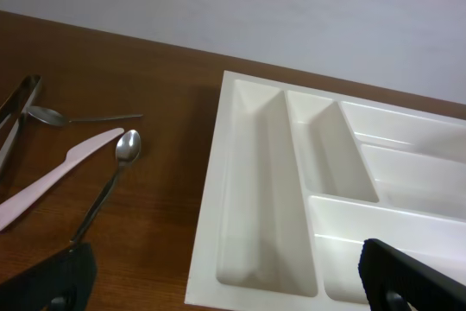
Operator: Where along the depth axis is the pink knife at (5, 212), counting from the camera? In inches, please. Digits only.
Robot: 9.2
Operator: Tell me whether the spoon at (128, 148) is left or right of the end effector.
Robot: left
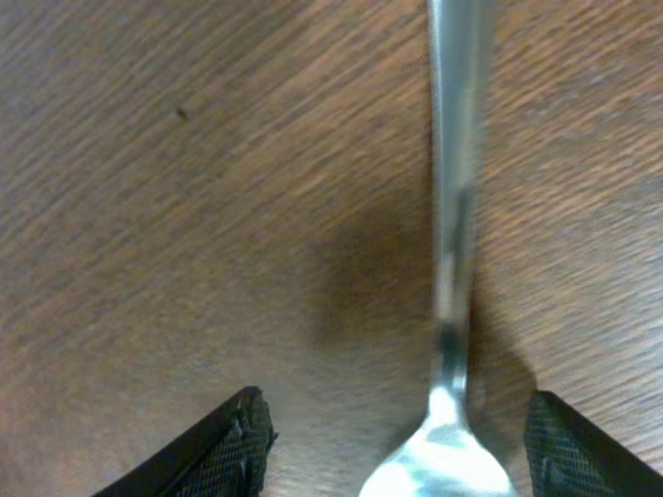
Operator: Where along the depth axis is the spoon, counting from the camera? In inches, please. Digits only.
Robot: 4.1
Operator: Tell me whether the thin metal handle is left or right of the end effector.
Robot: right
